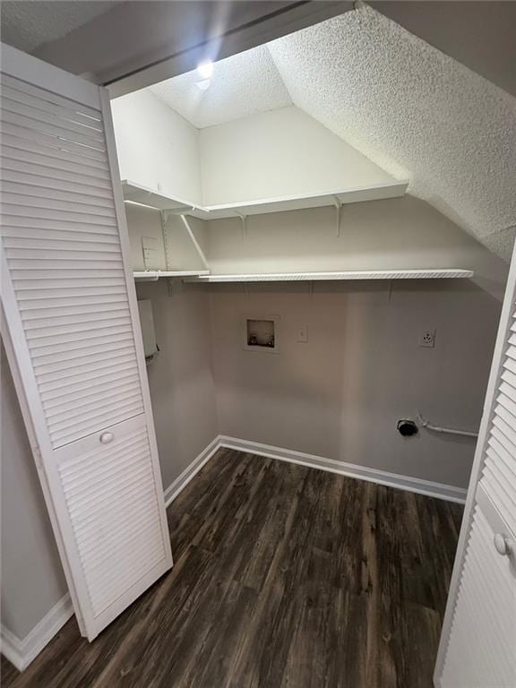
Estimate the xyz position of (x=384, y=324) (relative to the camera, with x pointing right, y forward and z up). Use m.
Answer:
(0.89, 1.93, 0.13)

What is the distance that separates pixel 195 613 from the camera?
139 centimetres

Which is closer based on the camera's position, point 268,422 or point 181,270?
point 181,270

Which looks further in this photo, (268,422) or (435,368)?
(268,422)

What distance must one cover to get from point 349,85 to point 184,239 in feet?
4.52

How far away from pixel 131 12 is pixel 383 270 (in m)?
1.64

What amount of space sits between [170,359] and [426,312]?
71.1 inches

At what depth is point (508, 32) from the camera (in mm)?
526

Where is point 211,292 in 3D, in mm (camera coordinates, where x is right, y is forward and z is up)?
(-399, 2385, 446)

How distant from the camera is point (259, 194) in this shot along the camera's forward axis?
2.05 metres

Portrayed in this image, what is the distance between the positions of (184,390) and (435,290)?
1.93 m

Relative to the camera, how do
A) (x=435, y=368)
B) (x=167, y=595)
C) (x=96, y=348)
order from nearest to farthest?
(x=96, y=348) → (x=167, y=595) → (x=435, y=368)

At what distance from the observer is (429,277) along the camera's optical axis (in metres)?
1.54

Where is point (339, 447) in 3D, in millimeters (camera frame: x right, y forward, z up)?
(675, 2295, -862)

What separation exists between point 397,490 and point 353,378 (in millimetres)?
946

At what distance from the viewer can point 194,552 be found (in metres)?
1.70

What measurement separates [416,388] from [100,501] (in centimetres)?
199

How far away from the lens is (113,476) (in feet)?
4.07

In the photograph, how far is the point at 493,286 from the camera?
1.65m

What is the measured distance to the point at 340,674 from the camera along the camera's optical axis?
117cm

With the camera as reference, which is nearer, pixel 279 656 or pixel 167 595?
pixel 279 656

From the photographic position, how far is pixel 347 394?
84.7 inches

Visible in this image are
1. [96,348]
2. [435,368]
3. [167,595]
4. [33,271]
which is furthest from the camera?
[435,368]
